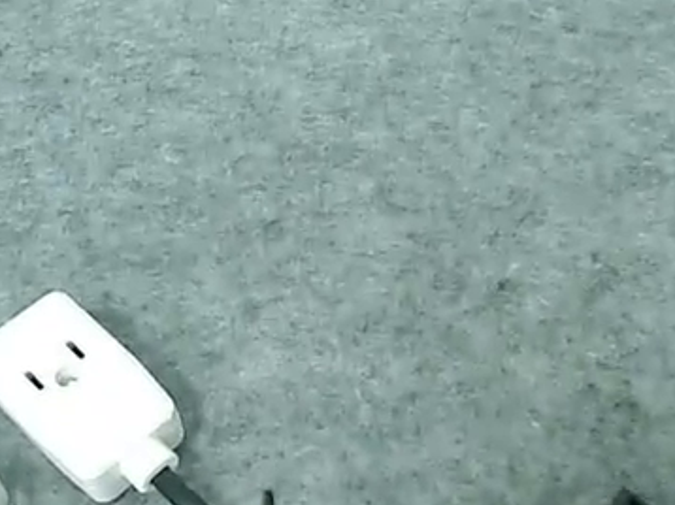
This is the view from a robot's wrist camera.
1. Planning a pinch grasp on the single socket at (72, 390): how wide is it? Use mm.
approximately 30 mm
